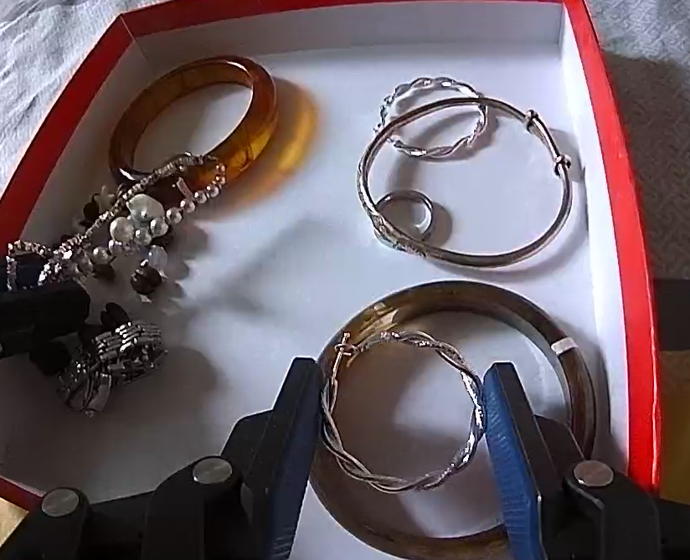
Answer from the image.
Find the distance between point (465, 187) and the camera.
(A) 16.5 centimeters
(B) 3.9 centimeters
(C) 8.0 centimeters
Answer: A
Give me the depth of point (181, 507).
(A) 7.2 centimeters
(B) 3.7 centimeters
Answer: A
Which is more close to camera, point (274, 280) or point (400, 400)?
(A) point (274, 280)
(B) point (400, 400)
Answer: B
